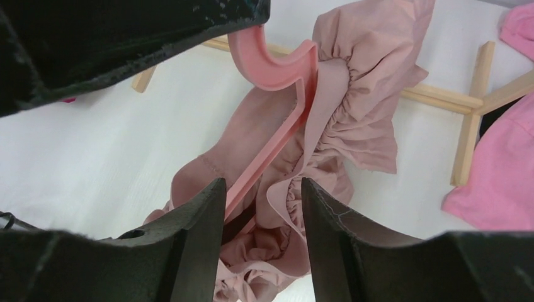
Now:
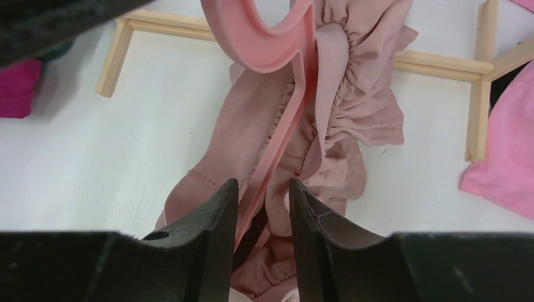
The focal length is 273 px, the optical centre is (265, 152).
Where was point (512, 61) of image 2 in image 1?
[499, 99]
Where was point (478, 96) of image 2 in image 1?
[468, 128]
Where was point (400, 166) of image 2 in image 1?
[390, 182]
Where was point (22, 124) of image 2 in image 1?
[68, 108]
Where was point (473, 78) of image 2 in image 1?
[466, 111]
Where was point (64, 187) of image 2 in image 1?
[94, 166]
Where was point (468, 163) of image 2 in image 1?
[452, 187]
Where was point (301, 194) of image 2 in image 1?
on the gripper
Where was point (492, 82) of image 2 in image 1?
[483, 115]
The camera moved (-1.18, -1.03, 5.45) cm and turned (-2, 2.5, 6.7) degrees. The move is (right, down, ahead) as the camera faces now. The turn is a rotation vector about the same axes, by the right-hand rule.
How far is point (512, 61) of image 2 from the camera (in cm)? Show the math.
Same point in image 1: (499, 99)
Lens distortion: small
With the camera's turn undone = (499, 99) rotated by (2, -2.5, -6.7) degrees = (473, 65)
Shift in x = 473 - 512 = -39 px
Pixels from centre = 473 - 265 = 208 px
Depth = (focal length * move right - pixels from centre * move ahead) / shift = (273 * (-1.18) - 208 * 5.45) / (-39) = (-322.14 - 1133.6) / (-39) = -1455.74 / (-39) = 37.3 cm
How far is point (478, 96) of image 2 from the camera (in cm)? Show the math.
Same point in image 1: (468, 128)
Lens distortion: small
With the camera's turn undone = (468, 128) rotated by (2, -2.5, -6.7) degrees = (446, 97)
Shift in x = 446 - 478 = -32 px
Pixels from centre = 446 - 265 = 181 px
Depth = (focal length * move right - pixels from centre * move ahead) / shift = (273 * (-1.18) - 181 * 5.45) / (-32) = (-322.14 - 986.45) / (-32) = -1308.59 / (-32) = 40.9 cm
